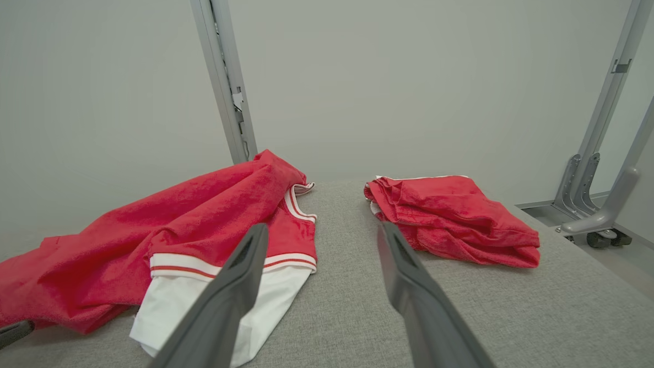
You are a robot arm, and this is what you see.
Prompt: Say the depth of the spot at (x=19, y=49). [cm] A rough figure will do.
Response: 52 cm

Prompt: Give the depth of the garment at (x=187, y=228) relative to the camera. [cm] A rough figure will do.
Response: 24 cm

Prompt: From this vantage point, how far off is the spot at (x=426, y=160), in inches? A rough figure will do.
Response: 30 in

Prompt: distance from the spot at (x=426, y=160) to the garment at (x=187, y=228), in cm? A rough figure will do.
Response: 68 cm

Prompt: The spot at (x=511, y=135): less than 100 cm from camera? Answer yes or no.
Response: yes

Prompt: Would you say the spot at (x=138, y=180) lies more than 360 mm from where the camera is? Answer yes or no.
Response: yes

